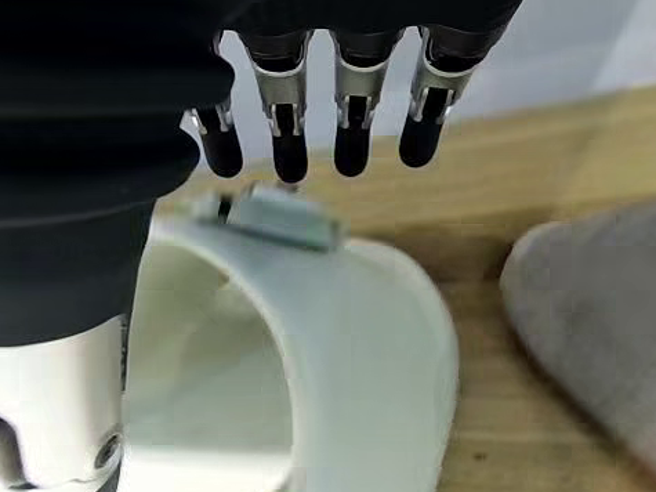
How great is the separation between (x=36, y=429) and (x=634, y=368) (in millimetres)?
210

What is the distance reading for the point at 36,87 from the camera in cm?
5.1

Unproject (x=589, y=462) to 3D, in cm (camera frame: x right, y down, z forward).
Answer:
(12.2, 10.1, 20.4)

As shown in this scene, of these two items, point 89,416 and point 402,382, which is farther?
point 402,382

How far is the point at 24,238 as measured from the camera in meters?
0.068

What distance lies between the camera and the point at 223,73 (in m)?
0.066

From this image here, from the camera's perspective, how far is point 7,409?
0.273 ft

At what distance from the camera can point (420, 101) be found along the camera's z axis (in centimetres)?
14.8

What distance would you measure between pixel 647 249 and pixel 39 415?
0.707ft

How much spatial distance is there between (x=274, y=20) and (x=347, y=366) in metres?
0.104

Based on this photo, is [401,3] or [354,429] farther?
[354,429]

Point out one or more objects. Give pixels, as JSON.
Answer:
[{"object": "strap", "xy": [365, 335]}]

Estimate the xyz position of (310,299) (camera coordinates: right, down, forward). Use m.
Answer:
(-0.006, 0.017, 0.136)

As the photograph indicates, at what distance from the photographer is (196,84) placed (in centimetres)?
6.3

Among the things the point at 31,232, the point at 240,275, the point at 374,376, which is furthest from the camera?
the point at 374,376

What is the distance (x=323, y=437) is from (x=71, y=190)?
0.303 ft

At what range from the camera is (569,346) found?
0.696 ft

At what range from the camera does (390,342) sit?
0.179 metres
